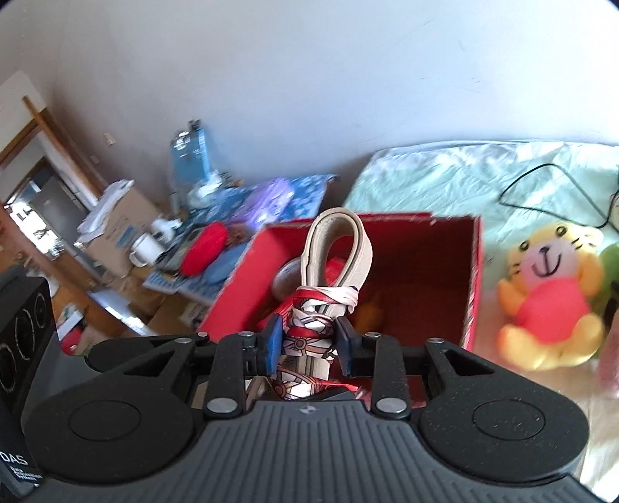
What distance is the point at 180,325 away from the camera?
1.316m

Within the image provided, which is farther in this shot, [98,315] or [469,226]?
[98,315]

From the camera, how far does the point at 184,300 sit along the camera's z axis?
1.319 metres

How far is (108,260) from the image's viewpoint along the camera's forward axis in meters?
1.029

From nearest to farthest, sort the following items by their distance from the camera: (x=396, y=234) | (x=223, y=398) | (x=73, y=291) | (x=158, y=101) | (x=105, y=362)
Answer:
(x=223, y=398)
(x=105, y=362)
(x=396, y=234)
(x=158, y=101)
(x=73, y=291)

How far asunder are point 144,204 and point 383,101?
109.4cm

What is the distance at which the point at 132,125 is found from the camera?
112.4cm

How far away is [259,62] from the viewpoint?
62.9 centimetres

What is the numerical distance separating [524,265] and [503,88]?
1.291 ft

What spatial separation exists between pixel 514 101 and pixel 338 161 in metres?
0.505

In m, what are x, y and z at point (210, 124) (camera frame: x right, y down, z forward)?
(-0.349, -0.444, 0.901)

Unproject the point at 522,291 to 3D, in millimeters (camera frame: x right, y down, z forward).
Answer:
(243, 46, 263)

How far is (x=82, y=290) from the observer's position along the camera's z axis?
6.477ft

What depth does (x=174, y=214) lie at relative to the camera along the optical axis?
39.11 inches

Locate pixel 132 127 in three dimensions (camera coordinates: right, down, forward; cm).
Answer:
(-87.4, -61.0, 113.3)

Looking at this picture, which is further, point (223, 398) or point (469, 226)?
point (469, 226)

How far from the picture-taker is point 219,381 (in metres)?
0.064

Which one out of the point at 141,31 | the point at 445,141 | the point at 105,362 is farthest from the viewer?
the point at 141,31

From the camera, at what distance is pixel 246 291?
399mm

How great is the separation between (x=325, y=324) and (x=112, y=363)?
0.419 feet

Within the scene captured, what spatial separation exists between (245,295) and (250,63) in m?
0.618

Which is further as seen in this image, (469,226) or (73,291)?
(73,291)

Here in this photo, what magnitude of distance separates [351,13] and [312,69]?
0.591 ft
